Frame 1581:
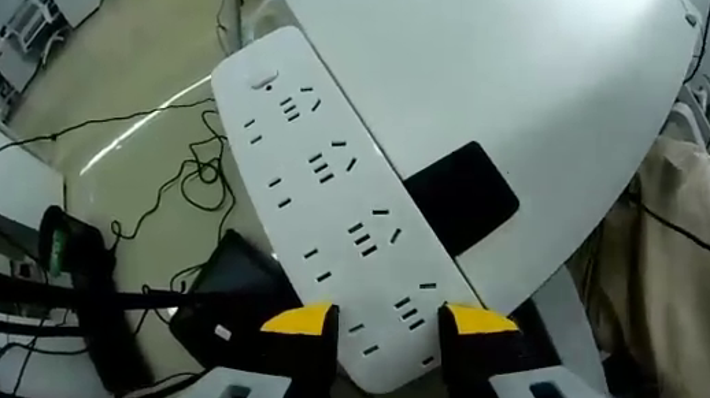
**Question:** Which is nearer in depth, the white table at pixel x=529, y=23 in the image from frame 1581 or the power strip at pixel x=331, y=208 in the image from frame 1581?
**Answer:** the power strip

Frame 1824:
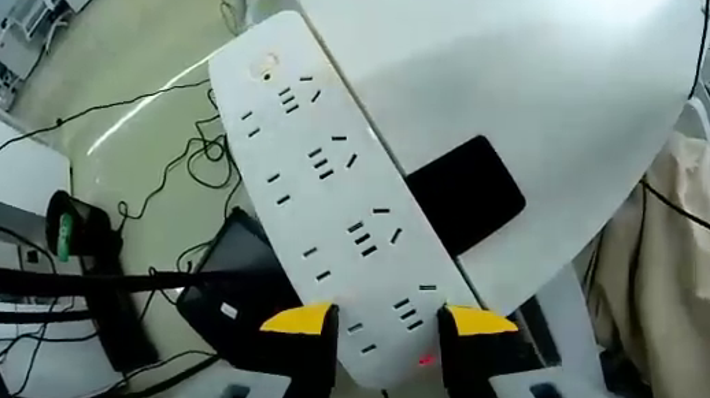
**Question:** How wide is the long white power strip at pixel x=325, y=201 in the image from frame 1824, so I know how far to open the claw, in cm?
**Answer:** 7.2 cm

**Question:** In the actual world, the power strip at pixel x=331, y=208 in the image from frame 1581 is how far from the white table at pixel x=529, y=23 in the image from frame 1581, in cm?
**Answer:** 24.5 cm

